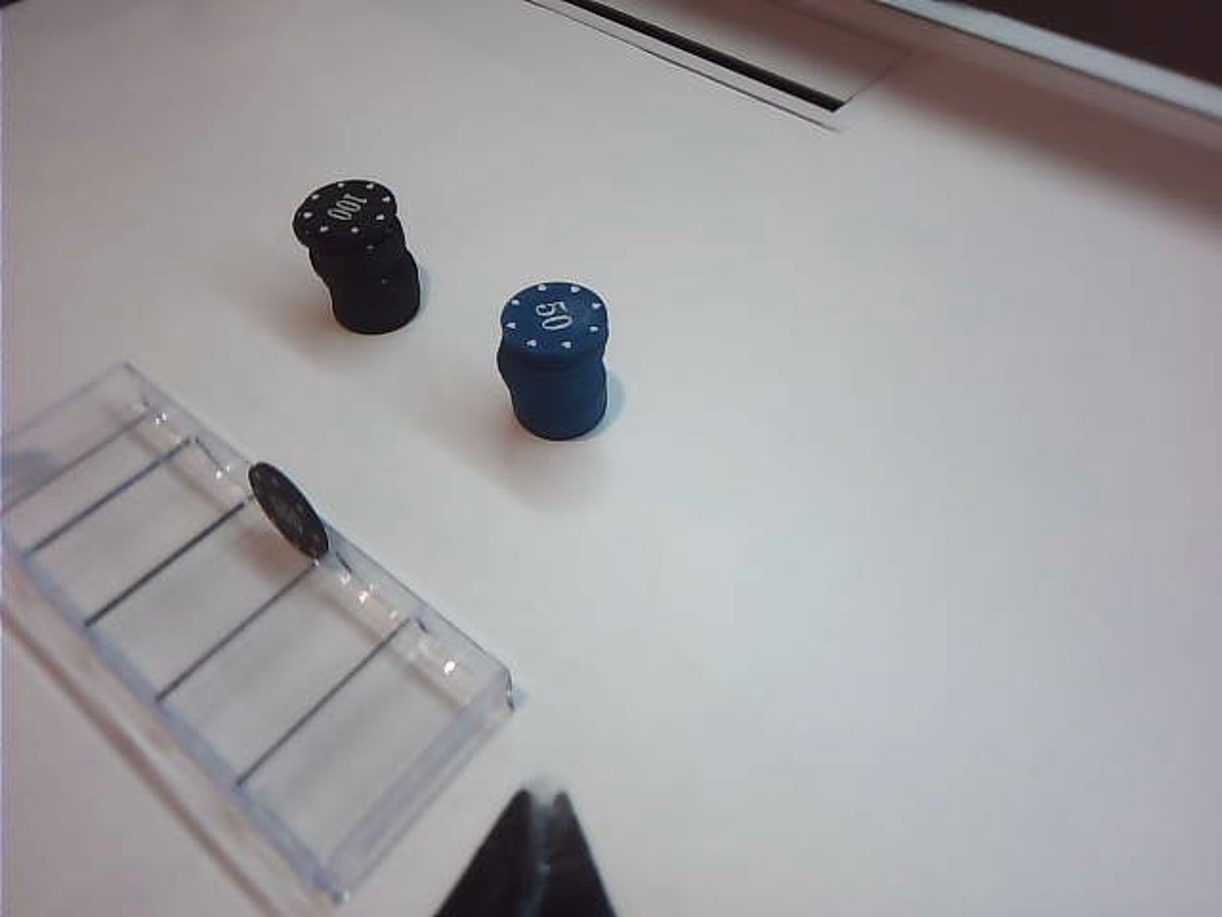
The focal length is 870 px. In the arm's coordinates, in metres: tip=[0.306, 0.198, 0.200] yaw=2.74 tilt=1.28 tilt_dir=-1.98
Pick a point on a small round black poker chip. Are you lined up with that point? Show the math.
Small round black poker chip: at (277, 495)
Going straight down, the gripper lands: below the image
Error right in the image ≈ -0.111 m
Error up in the image ≈ 0.152 m
Image right, in the arm's axes = (cos(yaw), sin(yaw)) = (cos(2.74), sin(2.74)) = (-0.920, 0.391)
Image up, in the arm's axes = (-sin(yaw), cos(yaw)) = (-0.391, -0.920)
Move = error right · image right + error up · image up = -0.111 · (-0.920, 0.391) + 0.152 · (-0.391, -0.920) = (0.043, -0.183) m
Target = tip + move = (0.306, 0.198) + (0.043, -0.183) = (0.349, 0.015) m
Length of the move = √(0.043² + (-0.183)²) = 0.188 m
Lined up (within 0.02 m)? 0.188 ≥ 0.02, so no
